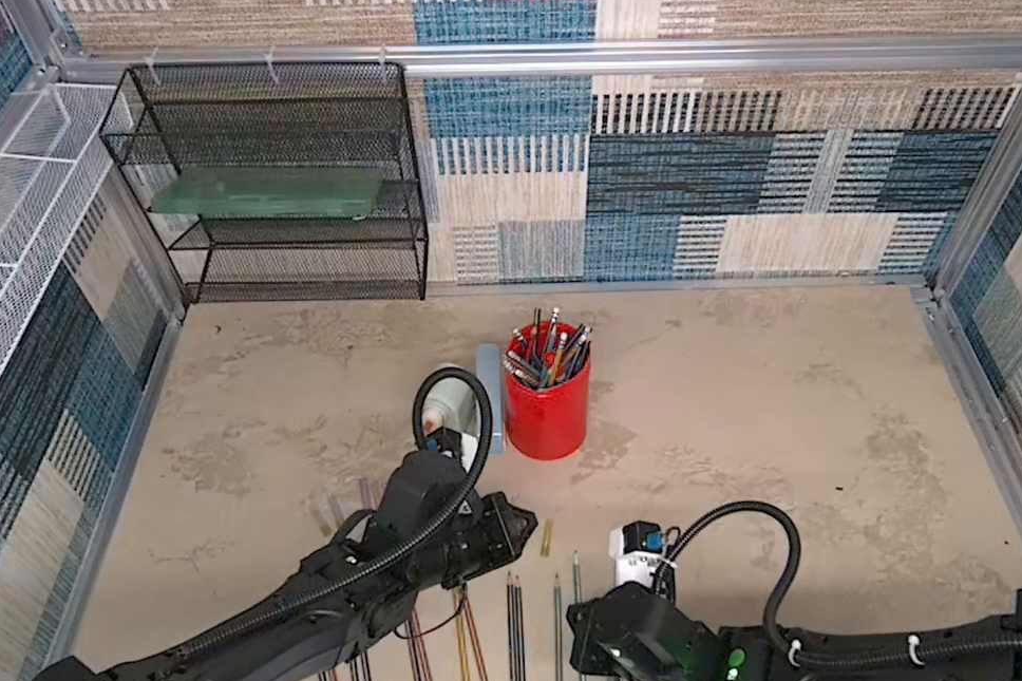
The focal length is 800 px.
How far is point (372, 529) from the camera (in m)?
0.67
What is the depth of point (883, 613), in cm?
90.9
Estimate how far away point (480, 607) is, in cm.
91.2
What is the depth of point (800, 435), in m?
1.06
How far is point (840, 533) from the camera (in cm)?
97.3
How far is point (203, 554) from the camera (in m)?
0.96
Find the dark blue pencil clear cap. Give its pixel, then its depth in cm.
(508, 577), 94.2 cm
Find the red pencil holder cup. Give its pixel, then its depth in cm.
(547, 362), 96.4 cm
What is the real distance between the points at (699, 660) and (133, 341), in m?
0.91
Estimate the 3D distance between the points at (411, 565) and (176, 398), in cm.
61.4
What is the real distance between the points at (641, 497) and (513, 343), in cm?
25.2
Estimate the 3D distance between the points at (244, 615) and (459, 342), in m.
0.66
